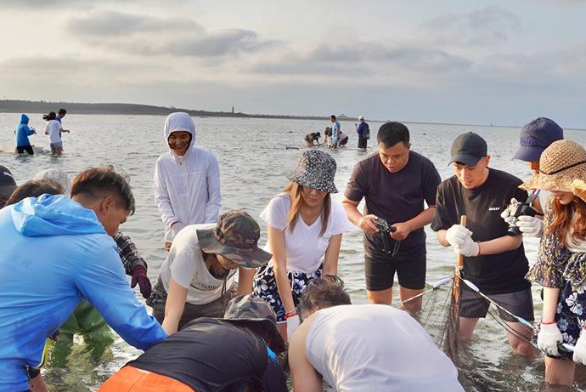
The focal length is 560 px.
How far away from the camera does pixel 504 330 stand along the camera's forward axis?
13.2 ft

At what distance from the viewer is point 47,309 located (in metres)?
2.25

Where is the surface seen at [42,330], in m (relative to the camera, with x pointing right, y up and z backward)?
(-1.00, -0.54, -2.29)

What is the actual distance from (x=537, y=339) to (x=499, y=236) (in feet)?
2.44

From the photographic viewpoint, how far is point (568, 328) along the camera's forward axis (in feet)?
10.5

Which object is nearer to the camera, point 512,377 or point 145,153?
point 512,377

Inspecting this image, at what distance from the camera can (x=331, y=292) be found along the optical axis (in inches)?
114

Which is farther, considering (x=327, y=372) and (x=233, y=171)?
(x=233, y=171)

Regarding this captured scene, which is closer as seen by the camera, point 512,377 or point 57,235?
point 57,235

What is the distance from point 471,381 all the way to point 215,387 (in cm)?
222

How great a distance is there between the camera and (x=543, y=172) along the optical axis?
10.6ft

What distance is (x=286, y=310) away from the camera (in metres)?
4.07

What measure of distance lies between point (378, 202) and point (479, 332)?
132 cm

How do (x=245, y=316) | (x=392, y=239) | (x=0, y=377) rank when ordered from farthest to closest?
1. (x=392, y=239)
2. (x=245, y=316)
3. (x=0, y=377)

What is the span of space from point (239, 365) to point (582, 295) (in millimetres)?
2037

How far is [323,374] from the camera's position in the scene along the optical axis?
2.53 m

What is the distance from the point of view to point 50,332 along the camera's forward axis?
7.74 ft

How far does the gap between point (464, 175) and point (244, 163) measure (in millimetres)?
19819

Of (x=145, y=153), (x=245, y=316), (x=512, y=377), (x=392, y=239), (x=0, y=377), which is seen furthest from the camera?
(x=145, y=153)

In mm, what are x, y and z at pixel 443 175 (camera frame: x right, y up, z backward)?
(5147, 694, -18825)

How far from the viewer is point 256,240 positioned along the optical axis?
327 cm

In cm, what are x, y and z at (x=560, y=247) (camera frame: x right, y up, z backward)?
(156, -30, -316)

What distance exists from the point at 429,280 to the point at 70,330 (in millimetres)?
4547
